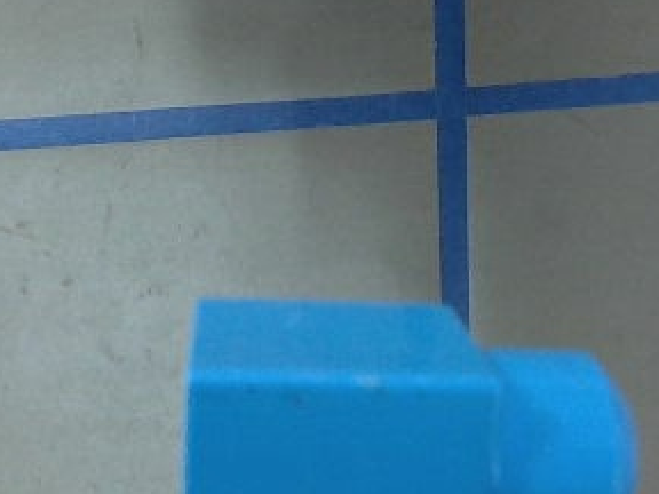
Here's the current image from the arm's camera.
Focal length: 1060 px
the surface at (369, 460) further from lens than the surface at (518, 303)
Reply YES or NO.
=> NO
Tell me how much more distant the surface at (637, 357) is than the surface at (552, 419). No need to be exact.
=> 25 cm more distance.
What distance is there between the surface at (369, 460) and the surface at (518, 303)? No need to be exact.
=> Around 25 cm, point to point.
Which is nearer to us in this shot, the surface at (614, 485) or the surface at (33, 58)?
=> Looks like the surface at (614, 485).
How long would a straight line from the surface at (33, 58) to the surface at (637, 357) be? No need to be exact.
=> roughly 23 cm
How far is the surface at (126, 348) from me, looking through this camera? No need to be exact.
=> 37 cm.
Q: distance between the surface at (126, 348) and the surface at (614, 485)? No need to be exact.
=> I get 25 cm.
